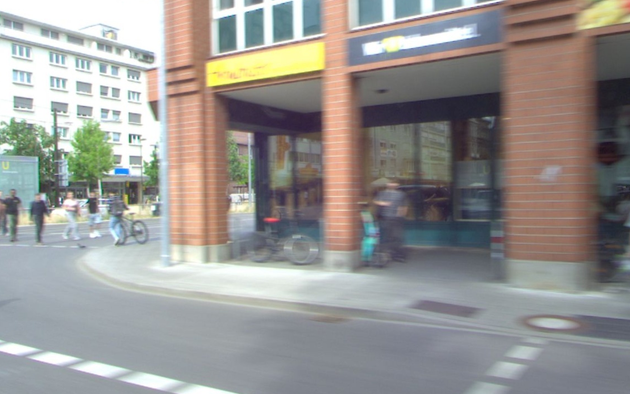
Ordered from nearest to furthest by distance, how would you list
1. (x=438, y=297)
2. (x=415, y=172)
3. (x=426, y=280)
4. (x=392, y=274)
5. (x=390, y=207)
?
(x=438, y=297)
(x=426, y=280)
(x=392, y=274)
(x=390, y=207)
(x=415, y=172)

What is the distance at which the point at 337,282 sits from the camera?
942 centimetres

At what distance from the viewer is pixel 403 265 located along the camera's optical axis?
10.9 m

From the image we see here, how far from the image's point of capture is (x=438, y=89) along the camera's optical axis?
11954mm

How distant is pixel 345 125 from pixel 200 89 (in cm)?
361

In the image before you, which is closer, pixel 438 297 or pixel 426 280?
pixel 438 297

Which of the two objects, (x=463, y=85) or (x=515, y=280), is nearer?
(x=515, y=280)

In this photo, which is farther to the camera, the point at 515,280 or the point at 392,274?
the point at 392,274

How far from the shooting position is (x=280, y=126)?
14.4 metres

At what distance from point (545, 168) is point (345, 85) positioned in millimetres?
3958

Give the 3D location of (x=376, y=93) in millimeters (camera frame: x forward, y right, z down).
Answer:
(12354, 1416, -2262)

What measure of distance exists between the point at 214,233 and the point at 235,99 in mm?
3089

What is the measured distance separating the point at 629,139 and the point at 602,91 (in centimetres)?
110

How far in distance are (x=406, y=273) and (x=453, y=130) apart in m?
4.53

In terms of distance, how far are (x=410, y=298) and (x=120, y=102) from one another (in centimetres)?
7051

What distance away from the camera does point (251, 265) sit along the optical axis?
11598mm

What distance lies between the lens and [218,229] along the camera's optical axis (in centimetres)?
1221

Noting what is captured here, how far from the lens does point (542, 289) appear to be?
8216mm

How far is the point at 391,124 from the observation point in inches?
553

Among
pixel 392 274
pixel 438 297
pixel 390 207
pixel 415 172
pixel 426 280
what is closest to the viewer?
pixel 438 297

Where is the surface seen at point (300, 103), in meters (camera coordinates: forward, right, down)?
(13.59, -0.34, -2.23)

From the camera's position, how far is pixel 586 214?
26.7ft

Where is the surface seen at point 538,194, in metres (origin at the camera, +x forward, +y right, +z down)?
(8.23, 3.40, -0.03)
